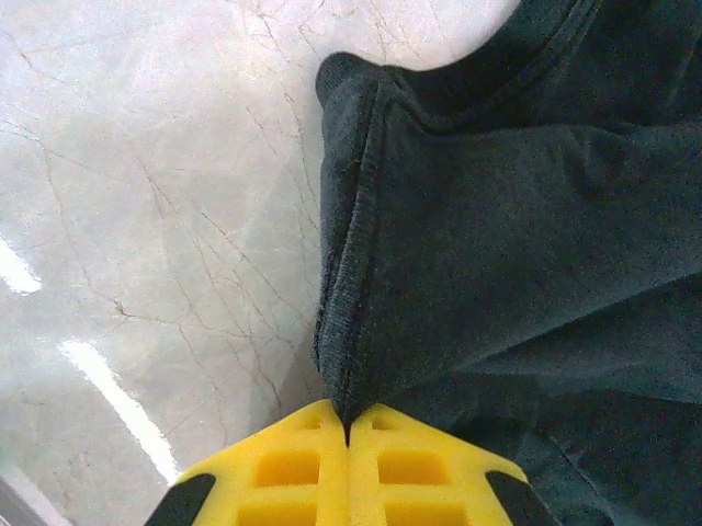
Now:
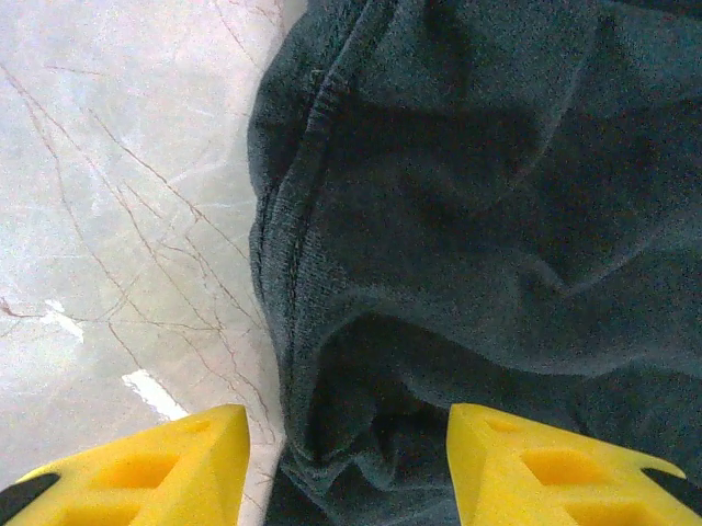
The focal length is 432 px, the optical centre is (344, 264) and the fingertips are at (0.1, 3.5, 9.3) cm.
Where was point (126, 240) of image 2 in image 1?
[197, 270]
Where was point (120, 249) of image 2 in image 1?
[192, 276]
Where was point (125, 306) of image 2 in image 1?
[191, 314]
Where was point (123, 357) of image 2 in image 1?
[186, 350]
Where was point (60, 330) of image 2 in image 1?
[150, 327]
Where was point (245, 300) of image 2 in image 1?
[269, 317]
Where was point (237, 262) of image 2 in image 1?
[266, 290]
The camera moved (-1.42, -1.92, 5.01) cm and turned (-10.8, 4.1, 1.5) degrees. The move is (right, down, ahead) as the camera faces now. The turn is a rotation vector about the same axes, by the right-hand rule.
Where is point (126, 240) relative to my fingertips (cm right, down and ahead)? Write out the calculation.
Same point in image 1: (197, 270)
Lens distortion: small
Without the rotation = (197, 270) rotated by (10.8, -4.1, -1.5) degrees = (158, 191)
Disparity in y = 191 - 240 = -49 px
Pixels from centre = 191 - 264 = -73 px
Depth = (focal length * move down - pixels from centre * move ahead) / disparity = (432 * (-1.92) - (-73) * 5.01) / (-49) = (-829.44 - (-365.73)) / (-49) = -463.71 / (-49) = 9.5 cm
Right of the camera = (x - centre x) * depth / focal length = (126 - 344) * 9.5 / 432 = -4.8 cm
Down from the camera = (y - centre y) * depth / focal length = (240 - 264) * 9.5 / 432 = -0.5 cm
Offset = (right, down, depth) - fingertips = (-4.8, -0.5, 9.5) - (0.1, 3.5, 9.3) = (-4.9, -4.0, 0.2) cm
Between the fingers? no
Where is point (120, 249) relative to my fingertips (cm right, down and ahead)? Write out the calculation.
Same point in image 1: (192, 276)
Lens distortion: small
Without the rotation = (192, 276) rotated by (10.8, -4.1, -1.5) degrees = (153, 198)
Disparity in y = 198 - 249 = -51 px
Pixels from centre = 198 - 264 = -66 px
Depth = (focal length * move down - pixels from centre * move ahead) / disparity = (432 * (-1.92) - (-66) * 5.01) / (-51) = (-829.44 - (-330.66)) / (-51) = -498.78 / (-51) = 9.8 cm
Right of the camera = (x - centre x) * depth / focal length = (120 - 344) * 9.8 / 432 = -5.1 cm
Down from the camera = (y - centre y) * depth / focal length = (249 - 264) * 9.8 / 432 = -0.3 cm
Offset = (right, down, depth) - fingertips = (-5.1, -0.3, 9.8) - (0.1, 3.5, 9.3) = (-5.2, -3.8, 0.5) cm
Between the fingers? no
